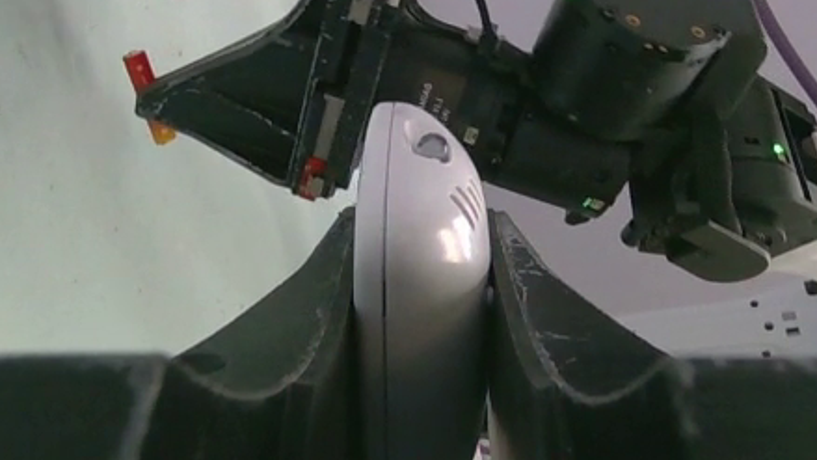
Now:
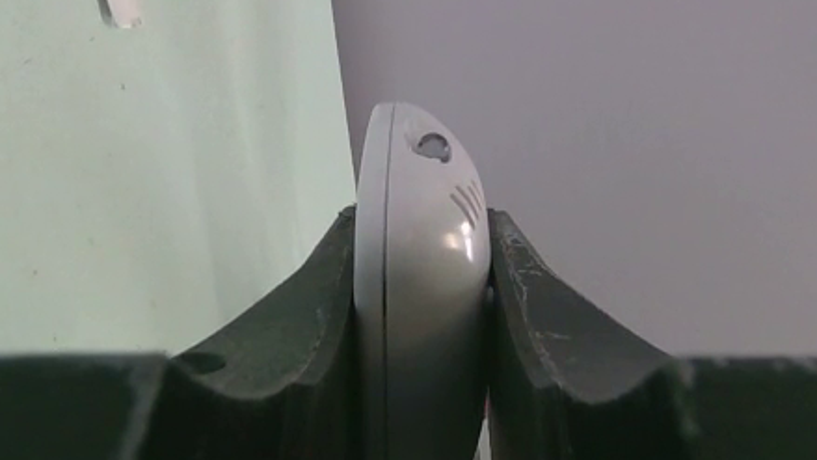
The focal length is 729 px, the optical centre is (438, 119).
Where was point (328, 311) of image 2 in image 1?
on the gripper
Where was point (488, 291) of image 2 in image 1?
on the gripper
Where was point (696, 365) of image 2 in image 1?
on the gripper
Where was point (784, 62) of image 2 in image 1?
out of view
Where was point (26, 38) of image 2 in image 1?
[87, 7]
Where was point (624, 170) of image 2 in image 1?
hidden
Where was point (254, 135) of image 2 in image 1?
hidden
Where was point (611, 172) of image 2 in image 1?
hidden
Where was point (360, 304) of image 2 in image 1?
on the gripper
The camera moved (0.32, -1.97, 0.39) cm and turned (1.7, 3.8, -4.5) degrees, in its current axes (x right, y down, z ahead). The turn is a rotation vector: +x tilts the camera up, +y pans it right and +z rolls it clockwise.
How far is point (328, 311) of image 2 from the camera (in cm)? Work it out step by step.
In image 1: it moves with the camera, so can't triangulate
Depth ~ 9.3 cm
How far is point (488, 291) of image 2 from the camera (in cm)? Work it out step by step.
In image 1: it moves with the camera, so can't triangulate
Depth ~ 10.8 cm
